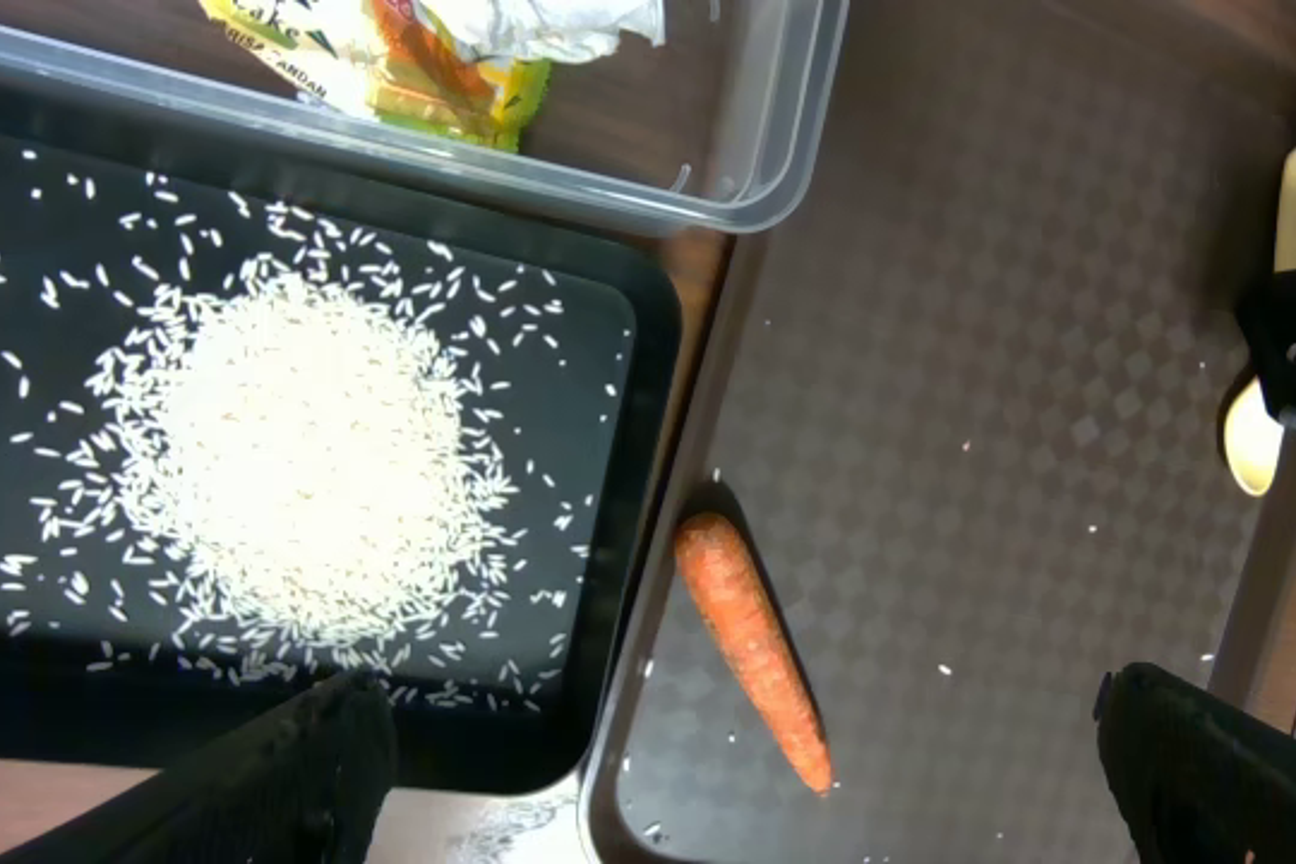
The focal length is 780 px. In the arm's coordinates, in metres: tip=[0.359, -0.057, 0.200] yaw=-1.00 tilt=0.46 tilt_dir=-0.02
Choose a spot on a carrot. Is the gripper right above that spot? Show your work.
Carrot: at (716, 562)
Where the gripper would land: (589, 478)
Error right in the image ≈ 0.043 m
Error up in the image ≈ -0.029 m
Image right, in the arm's axes = (cos(yaw), sin(yaw)) = (cos(-1.00), sin(-1.00)) = (0.540, -0.841)
Image up, in the arm's axes = (-sin(yaw), cos(yaw)) = (0.841, 0.540)
Move = error right · image right + error up · image up = 0.043 · (0.540, -0.841) + (-0.029) · (0.841, 0.540) = (-0.001, -0.052) m
Goal = tip + move = (0.359, -0.057) + (-0.001, -0.052) = (0.358, -0.109) m
Distance to move = √((-0.001)² + (-0.052)²) = 0.052 m
Lined up (within 0.02 m)? 0.052 ≥ 0.02, so no
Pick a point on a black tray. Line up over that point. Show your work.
Black tray: at (128, 716)
Where the gripper would land: (589, 478)
Error right in the image ≈ -0.151 m
Error up in the image ≈ -0.074 m
Image right, in the arm's axes = (cos(yaw), sin(yaw)) = (cos(-1.00), sin(-1.00)) = (0.540, -0.841)
Image up, in the arm's axes = (-sin(yaw), cos(yaw)) = (0.841, 0.540)
Move = error right · image right + error up · image up = -0.151 · (0.540, -0.841) + (-0.074) · (0.841, 0.540) = (-0.144, 0.087) m
Goal = tip + move = (0.359, -0.057) + (-0.144, 0.087) = (0.215, 0.030) m
Distance to move = √((-0.144)² + 0.087²) = 0.168 m
Lined up to begin with (within 0.02 m)? 0.168 ≥ 0.02, so no
